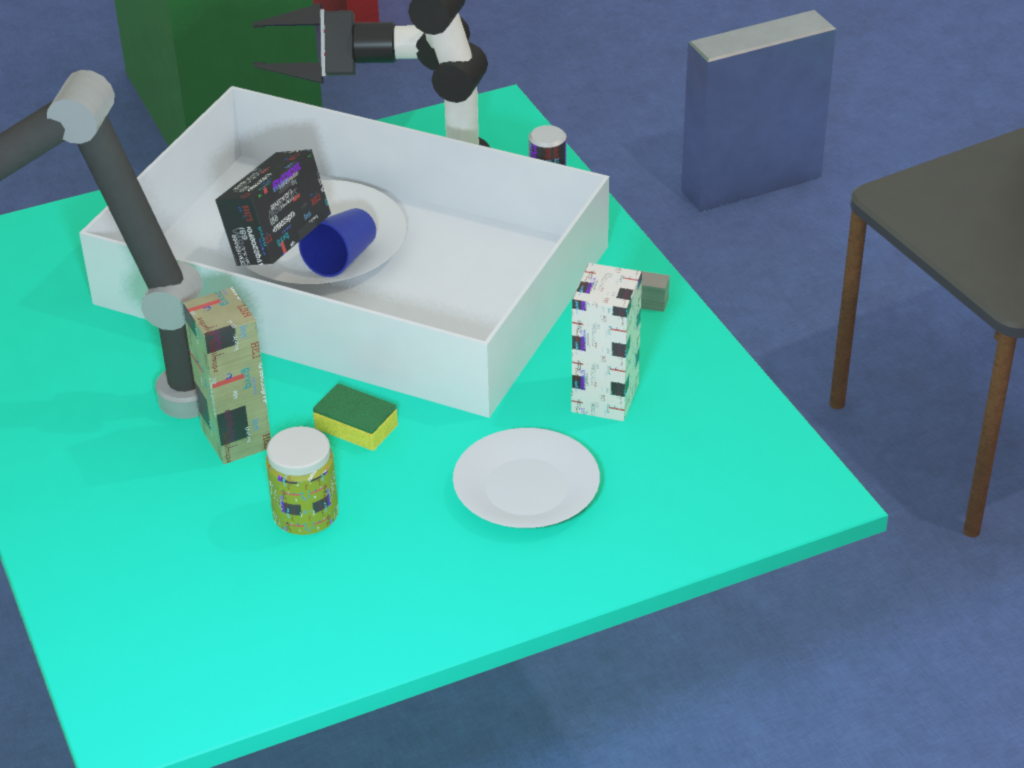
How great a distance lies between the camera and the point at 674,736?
303.5 centimetres

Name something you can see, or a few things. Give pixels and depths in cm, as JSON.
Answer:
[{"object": "cup", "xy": [337, 242], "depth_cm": 280.8}, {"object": "plate", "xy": [526, 477], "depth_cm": 245.6}]

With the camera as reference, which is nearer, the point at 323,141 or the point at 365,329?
the point at 365,329

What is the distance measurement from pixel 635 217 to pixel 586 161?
22.6cm

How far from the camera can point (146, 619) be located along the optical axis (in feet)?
7.511

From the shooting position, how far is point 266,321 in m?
2.616

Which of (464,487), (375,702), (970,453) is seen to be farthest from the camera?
(970,453)

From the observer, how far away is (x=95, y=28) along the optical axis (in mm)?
4686

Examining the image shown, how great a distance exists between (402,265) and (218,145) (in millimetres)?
366

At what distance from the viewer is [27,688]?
3129 millimetres

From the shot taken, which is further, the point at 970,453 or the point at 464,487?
the point at 970,453

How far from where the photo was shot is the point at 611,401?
2.523 m

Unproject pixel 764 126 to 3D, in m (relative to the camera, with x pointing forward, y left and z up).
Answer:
(4.011, -0.507, 0.517)

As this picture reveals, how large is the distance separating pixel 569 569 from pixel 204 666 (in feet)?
1.431

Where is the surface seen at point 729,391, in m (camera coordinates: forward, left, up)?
(2.581, -0.281, -0.010)

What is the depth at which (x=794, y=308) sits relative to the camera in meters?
3.833

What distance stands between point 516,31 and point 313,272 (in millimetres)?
2004

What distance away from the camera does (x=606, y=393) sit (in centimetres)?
251.7
